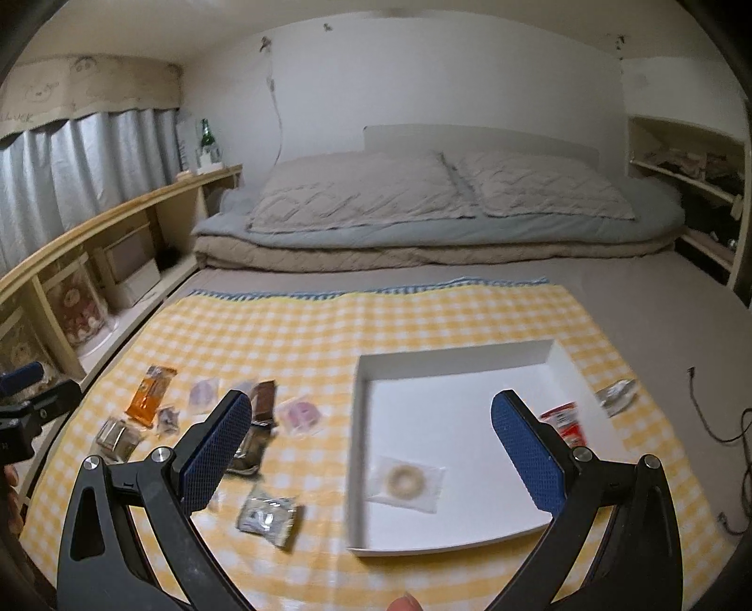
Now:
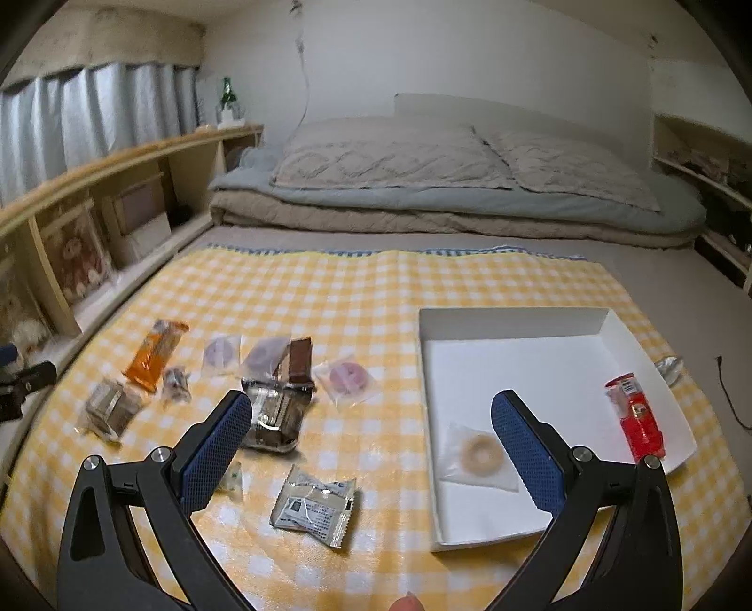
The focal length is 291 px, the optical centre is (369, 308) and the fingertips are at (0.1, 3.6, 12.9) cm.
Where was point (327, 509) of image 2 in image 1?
[275, 518]
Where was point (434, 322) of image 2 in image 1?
[376, 365]
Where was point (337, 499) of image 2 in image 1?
[283, 511]
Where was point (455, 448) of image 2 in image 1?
[381, 475]
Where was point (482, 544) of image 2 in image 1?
[401, 554]
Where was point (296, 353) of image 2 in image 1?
[262, 394]
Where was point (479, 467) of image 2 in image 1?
[401, 492]
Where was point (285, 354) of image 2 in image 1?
[254, 395]
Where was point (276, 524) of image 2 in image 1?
[241, 528]
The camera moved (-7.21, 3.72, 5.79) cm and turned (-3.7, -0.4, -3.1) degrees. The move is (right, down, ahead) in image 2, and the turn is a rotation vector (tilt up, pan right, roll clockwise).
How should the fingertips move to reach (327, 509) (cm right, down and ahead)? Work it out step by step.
Match in image 1: (275, 518)
Lens distortion: too large to triangulate
Estimated depth: about 18.1 cm
Right of the camera: about -3.3 cm
Down from the camera: about 15.3 cm
Offset = (right, down, depth) - fingertips = (-3.3, 15.3, 18.1) - (0.1, 3.6, 12.9) = (-3.4, 11.7, 5.2) cm
Between the fingers? no
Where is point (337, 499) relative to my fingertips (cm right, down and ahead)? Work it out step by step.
Match in image 1: (283, 511)
Lens distortion: too large to triangulate
Estimated depth: about 18.9 cm
Right of the camera: about -2.5 cm
Down from the camera: about 14.8 cm
Offset = (right, down, depth) - fingertips = (-2.5, 14.8, 18.9) - (0.1, 3.6, 12.9) = (-2.6, 11.2, 6.0) cm
Between the fingers? no
